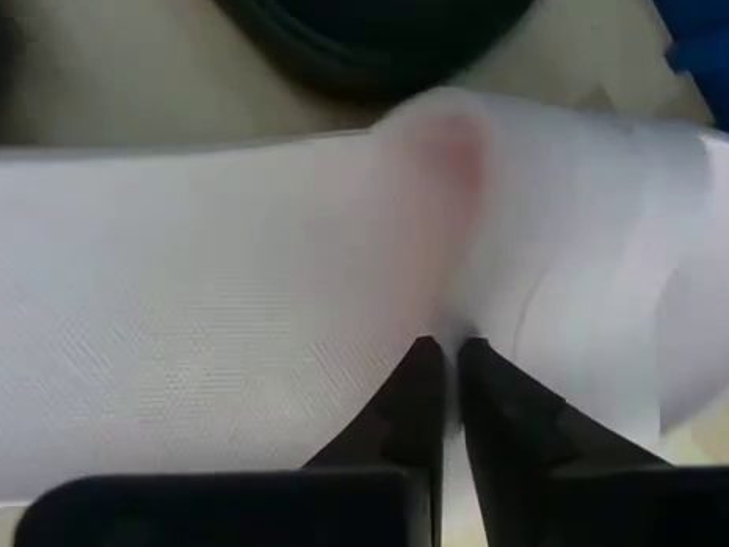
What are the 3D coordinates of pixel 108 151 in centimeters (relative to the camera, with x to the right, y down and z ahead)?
(-6.7, -3.2, 14.0)

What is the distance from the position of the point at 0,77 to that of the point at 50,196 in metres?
0.035

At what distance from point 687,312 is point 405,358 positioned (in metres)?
0.107

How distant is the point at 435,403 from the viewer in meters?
0.077

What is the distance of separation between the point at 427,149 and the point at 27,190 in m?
0.098

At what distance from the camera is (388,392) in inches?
3.14

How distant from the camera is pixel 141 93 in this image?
142 mm

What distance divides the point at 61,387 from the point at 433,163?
0.110m

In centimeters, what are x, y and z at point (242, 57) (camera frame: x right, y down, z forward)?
(-3.3, -6.0, 14.4)

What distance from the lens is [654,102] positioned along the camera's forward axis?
0.524 ft

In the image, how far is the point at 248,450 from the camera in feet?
0.460

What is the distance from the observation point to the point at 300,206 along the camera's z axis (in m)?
0.138

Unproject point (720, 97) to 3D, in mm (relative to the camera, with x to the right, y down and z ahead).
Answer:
(116, -58, 156)

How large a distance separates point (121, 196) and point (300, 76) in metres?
0.057

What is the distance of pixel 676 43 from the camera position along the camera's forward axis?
15.6 centimetres

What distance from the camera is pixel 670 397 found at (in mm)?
151

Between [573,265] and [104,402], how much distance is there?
0.125m

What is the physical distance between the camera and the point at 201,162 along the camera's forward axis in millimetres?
135
